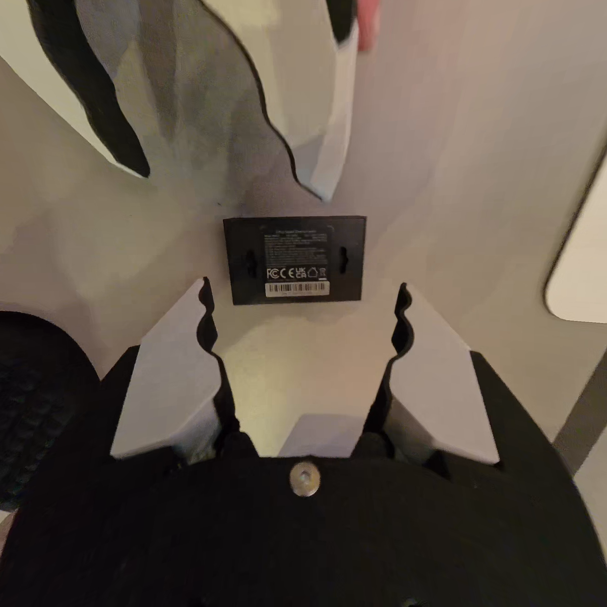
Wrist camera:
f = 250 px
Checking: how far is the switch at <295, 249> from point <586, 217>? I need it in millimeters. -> 201 mm
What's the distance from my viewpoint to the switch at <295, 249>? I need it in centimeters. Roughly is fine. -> 15 cm
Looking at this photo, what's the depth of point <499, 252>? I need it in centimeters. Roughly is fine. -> 18 cm
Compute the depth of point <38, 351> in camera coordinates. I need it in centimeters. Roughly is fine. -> 17 cm
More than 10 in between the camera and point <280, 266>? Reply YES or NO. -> NO
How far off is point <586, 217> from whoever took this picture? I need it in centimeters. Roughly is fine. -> 17 cm
